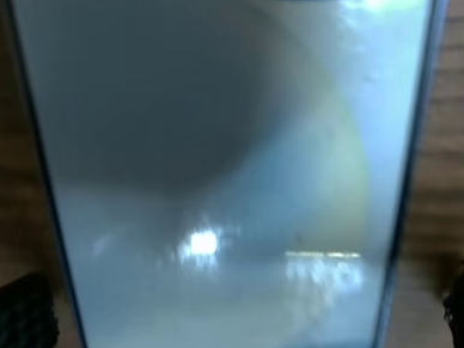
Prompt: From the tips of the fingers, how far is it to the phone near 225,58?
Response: The gap is 5.7 centimetres.

